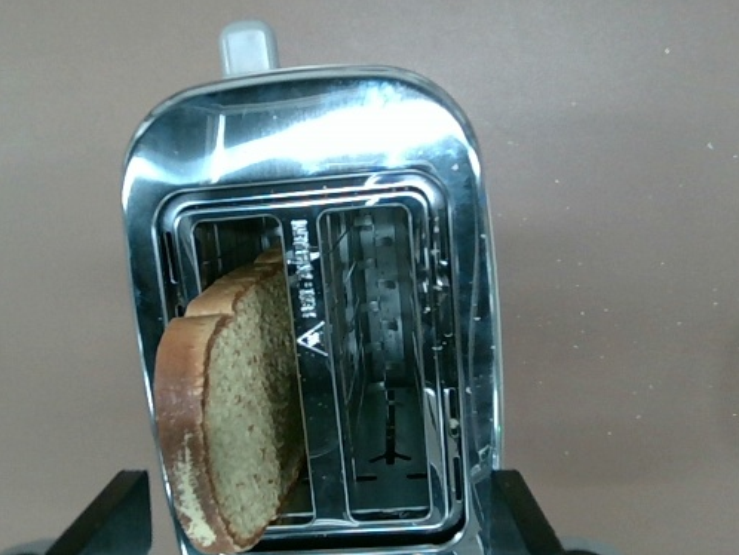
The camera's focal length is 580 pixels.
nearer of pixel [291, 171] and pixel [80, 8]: Pixel [291, 171].
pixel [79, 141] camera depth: 40.7 cm.
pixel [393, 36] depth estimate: 38.6 cm.
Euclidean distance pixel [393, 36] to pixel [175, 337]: 27.3 cm.
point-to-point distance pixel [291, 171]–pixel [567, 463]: 34.0 cm.
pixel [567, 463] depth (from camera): 44.4 cm.
